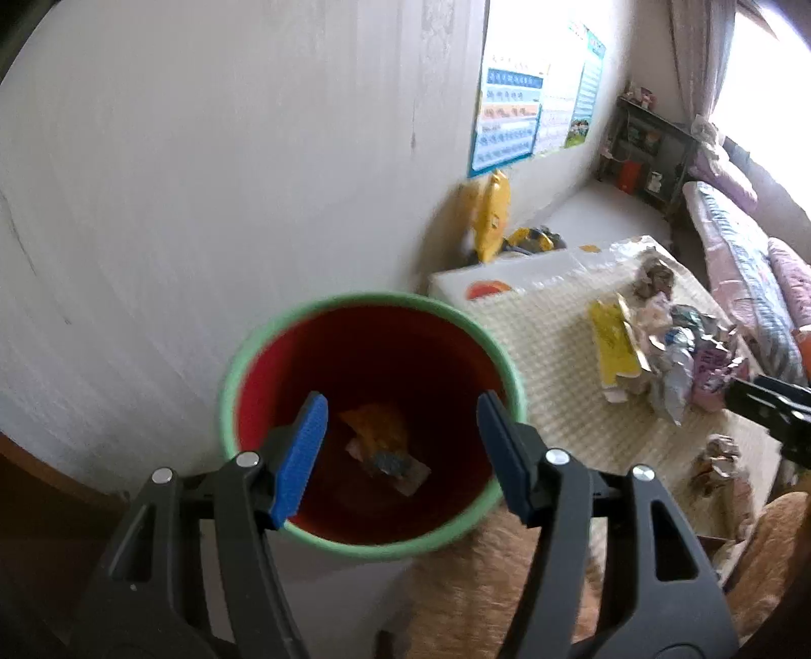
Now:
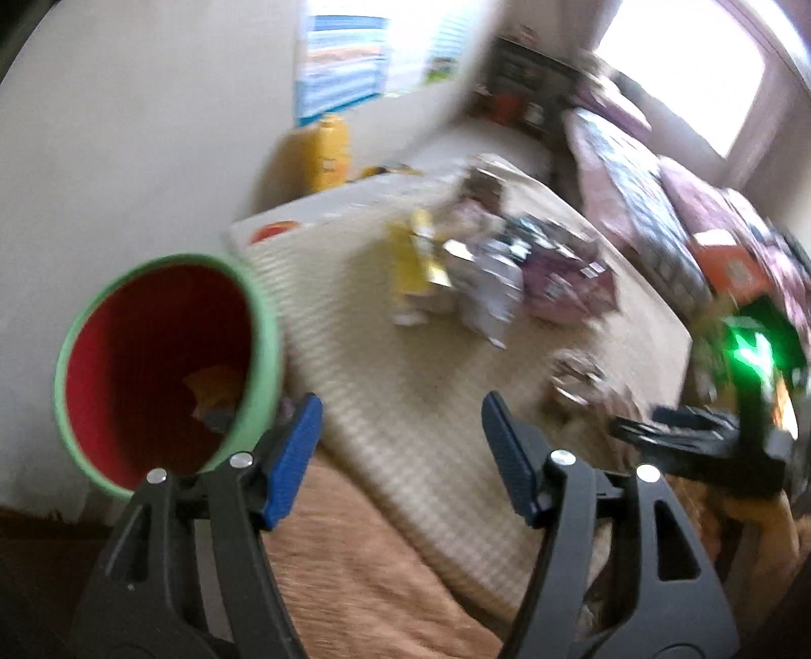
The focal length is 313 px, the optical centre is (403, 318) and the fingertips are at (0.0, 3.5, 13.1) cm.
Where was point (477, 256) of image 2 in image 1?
[667, 347]
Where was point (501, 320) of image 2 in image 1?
[682, 406]
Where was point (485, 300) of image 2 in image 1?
[675, 388]
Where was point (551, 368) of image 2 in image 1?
[702, 449]
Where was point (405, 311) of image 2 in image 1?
[614, 390]
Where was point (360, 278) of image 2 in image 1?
[571, 352]
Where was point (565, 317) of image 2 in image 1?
[716, 405]
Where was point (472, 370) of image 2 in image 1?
[653, 447]
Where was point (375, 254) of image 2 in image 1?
[581, 331]
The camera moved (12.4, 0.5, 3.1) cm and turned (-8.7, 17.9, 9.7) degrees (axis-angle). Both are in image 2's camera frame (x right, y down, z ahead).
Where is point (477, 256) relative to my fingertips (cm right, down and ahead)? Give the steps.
Match in image 1: (667, 347)
Lens distortion: too large to triangulate
Depth ≈ 28.5 cm
Right of the camera ≈ 6.9 cm
Down from the camera ≈ -5.8 cm
Offset = (right, down, depth) - fingertips = (6.9, -5.8, 28.5) - (0.0, 3.5, 13.1) = (6.9, -9.3, 15.4) cm
Between the fingers? no
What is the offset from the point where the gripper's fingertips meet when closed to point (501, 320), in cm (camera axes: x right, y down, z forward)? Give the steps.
Match in image 1: (682, 406)
Lens distortion: too large to triangulate
Depth ≈ 25.8 cm
Right of the camera ≈ 8.3 cm
Down from the camera ≈ 0.1 cm
Offset = (right, down, depth) - fingertips = (8.3, 0.1, 25.8) - (0.0, 3.5, 13.1) = (8.3, -3.4, 12.7) cm
Between the fingers? no
